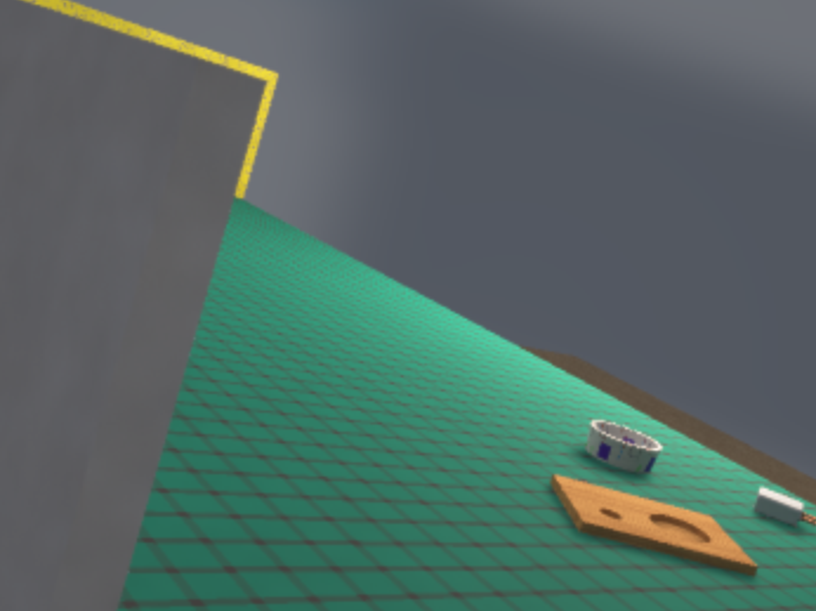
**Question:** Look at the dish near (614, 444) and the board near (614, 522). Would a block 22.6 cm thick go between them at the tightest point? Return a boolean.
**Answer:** False

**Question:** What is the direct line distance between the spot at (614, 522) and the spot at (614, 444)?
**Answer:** 21.7 cm

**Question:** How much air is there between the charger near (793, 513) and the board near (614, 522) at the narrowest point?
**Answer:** 12.3 cm

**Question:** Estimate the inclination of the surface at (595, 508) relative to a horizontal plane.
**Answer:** 2 degrees

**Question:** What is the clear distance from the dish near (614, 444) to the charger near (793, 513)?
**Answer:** 10.5 cm

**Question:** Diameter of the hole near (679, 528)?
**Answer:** 5.4 cm

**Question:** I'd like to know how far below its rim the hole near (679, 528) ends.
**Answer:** 0.6 cm

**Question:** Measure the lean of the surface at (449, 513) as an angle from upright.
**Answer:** 90 degrees

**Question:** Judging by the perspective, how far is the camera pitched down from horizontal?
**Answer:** 9 degrees

